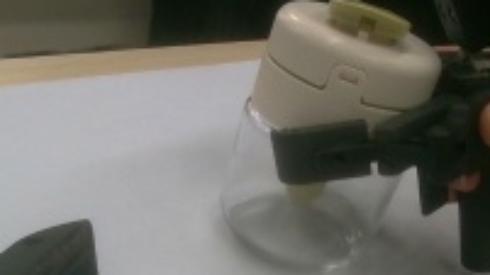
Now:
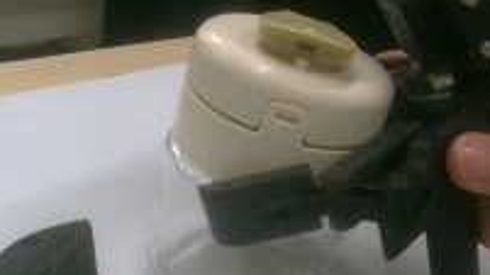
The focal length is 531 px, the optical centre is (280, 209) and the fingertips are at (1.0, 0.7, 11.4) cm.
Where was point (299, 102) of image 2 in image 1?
[360, 66]
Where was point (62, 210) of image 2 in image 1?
[141, 172]
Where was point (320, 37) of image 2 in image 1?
[380, 13]
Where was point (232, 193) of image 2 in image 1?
[299, 137]
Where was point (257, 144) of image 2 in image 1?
[322, 101]
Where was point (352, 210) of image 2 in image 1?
[398, 157]
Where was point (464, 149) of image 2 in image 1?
out of view
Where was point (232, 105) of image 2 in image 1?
[304, 68]
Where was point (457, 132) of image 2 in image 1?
out of view
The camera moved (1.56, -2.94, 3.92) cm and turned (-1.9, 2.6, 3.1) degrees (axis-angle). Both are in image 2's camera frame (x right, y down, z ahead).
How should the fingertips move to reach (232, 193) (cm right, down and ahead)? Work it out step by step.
Match in image 1: (299, 137)
Lens distortion: small
With the camera's turn undone = (299, 137) rotated by (1.9, -2.6, -3.1) degrees = (271, 119)
Parallax in y = 119 - 193 = -74 px
Pixels from centre = 119 - 209 = -90 px
Depth = (focal length * move down - pixels from centre * move ahead) / parallax = (531 * (-2.94) - (-90) * 3.92) / (-74) = (-1561.14 - (-352.8)) / (-74) = -1208.34 / (-74) = 16.3 cm
Right of the camera = (x - centre x) * depth / focal length = (232 - 280) * 16.3 / 531 = -1.5 cm
Down from the camera = (y - centre y) * depth / focal length = (193 - 209) * 16.3 / 531 = -0.5 cm
From the fingertips = (right, down, depth) - fingertips = (-1.5, -0.5, 16.3) - (1.0, 0.7, 11.4) = (-2.5, -1.2, 4.9) cm
Would the fingertips close on that exact spot? no
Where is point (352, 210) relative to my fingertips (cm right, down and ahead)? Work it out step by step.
Match in image 1: (398, 157)
Lens distortion: small
With the camera's turn undone = (398, 157) rotated by (1.9, -2.6, -3.1) degrees = (370, 134)
Parallax in y = 134 - 210 = -76 px
Pixels from centre = 134 - 209 = -75 px
Depth = (focal length * move down - pixels from centre * move ahead) / parallax = (531 * (-2.94) - (-75) * 3.92) / (-76) = (-1561.14 - (-294)) / (-76) = -1267.14 / (-76) = 16.7 cm
Right of the camera = (x - centre x) * depth / focal length = (352 - 280) * 16.7 / 531 = 2.3 cm
Down from the camera = (y - centre y) * depth / focal length = (210 - 209) * 16.7 / 531 = 0.0 cm
From the fingertips = (right, down, depth) - fingertips = (2.3, 0.0, 16.7) - (1.0, 0.7, 11.4) = (1.3, -0.7, 5.3) cm
Would the fingertips close on that exact spot? no
